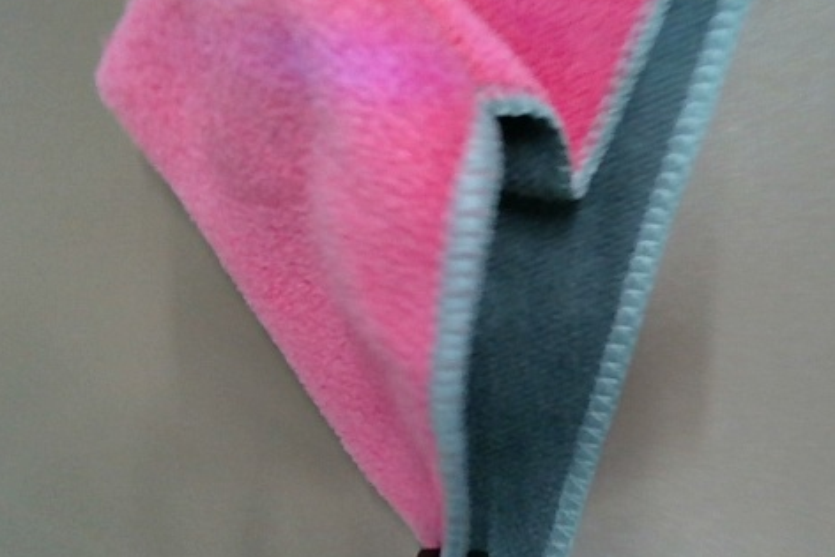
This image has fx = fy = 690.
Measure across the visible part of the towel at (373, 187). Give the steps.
Physical size ~ 13.0 cm
Edge pixels: (105, 101), (652, 278)
Size in pixels = sqrt((652 - 105)**2 + (278 - 101)**2) = 575 px
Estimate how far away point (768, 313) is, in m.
0.155
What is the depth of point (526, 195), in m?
0.151
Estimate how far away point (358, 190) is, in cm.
12.5
